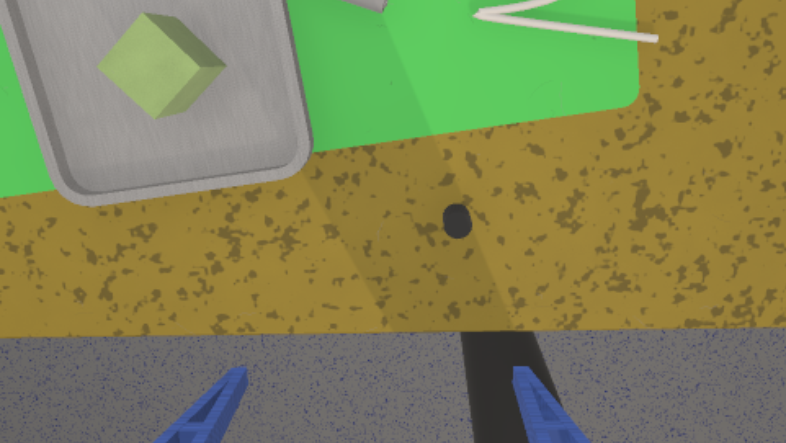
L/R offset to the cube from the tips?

0.137 meters to the left, roughly.

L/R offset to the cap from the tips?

0.037 meters to the right, roughly.

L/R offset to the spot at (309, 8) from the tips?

0.058 meters to the left, roughly.

